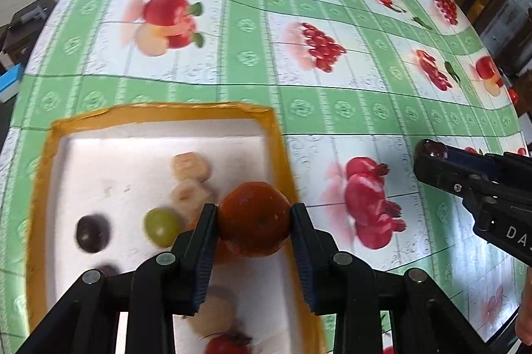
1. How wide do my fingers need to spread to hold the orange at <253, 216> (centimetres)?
3.1 centimeters
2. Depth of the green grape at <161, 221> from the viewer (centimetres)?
15.7 centimeters
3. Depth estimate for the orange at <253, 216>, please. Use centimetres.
10.4 centimeters
